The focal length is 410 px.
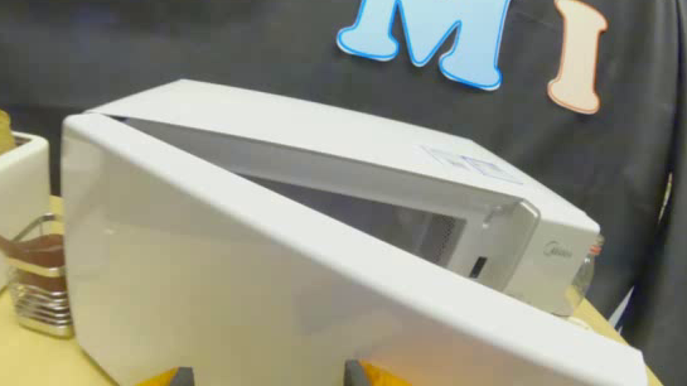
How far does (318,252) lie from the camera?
140 mm

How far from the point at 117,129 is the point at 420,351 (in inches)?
8.02

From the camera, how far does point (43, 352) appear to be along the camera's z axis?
283 millimetres

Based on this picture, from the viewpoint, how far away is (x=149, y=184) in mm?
174

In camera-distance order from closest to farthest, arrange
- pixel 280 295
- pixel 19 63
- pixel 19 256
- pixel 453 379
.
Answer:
pixel 453 379 < pixel 280 295 < pixel 19 256 < pixel 19 63

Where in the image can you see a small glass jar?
(42, 285)

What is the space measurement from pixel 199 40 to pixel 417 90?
0.423 meters

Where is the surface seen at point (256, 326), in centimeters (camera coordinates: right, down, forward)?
(-3.6, 6.5, 16.0)

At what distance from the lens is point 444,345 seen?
123mm

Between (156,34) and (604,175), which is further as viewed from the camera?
(604,175)

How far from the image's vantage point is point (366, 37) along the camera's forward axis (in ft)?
2.329

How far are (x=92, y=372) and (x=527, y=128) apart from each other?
0.932 metres

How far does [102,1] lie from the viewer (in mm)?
526

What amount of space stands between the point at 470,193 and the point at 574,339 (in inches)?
6.92

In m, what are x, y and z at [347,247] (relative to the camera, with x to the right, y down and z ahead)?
(0.002, 0.022, 0.144)

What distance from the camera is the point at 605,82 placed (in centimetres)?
84.4

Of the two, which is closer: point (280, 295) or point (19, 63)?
point (280, 295)

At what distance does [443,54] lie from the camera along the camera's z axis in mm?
752
